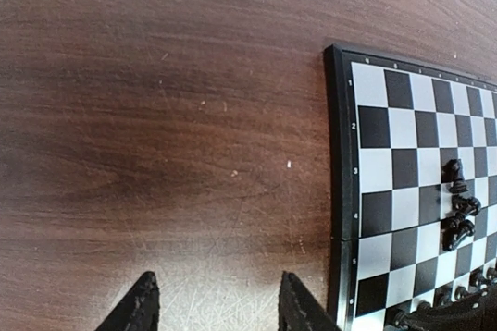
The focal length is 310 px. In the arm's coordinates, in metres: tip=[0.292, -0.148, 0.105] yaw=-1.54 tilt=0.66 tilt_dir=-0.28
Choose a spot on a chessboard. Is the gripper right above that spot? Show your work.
Chessboard: pixel (406, 116)
Going straight down, the gripper lands at: (183, 240)
Gap right in the picture ≈ 0.173 m
Gap up in the picture ≈ 0.086 m
Picture right, in the arm's axes = (cos(yaw), sin(yaw)) = (cos(-1.54), sin(-1.54)) = (0.031, -1.000)
Picture up, in the arm's axes = (-sin(yaw), cos(yaw)) = (1.000, 0.031)
Move = gap right × picture right + gap up × picture up = 0.173 × (0.031, -1.000) + 0.086 × (1.000, 0.031) = (0.091, -0.170) m
Goal = tip + move = (0.292, -0.148) + (0.091, -0.170) = (0.383, -0.318) m
Distance to move = √(0.091² + (-0.170)²) = 0.193 m
Lined up (within 0.02 m)? 0.193 ≥ 0.02, so no
